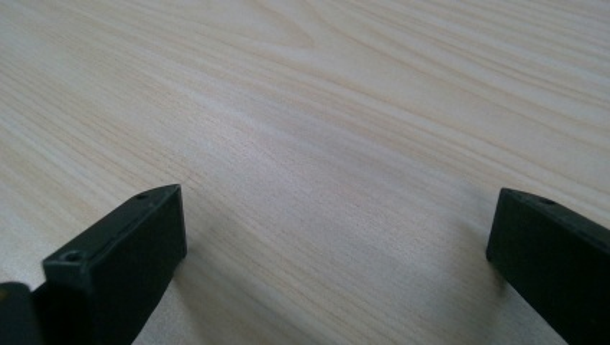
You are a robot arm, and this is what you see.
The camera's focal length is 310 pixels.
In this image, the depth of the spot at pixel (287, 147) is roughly 0.116 m.
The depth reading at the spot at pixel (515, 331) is 0.088 m.
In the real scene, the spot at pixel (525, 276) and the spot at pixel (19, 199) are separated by 0.154 m, point to point.
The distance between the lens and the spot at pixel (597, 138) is 0.117 m.
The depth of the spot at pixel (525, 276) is 0.072 m.
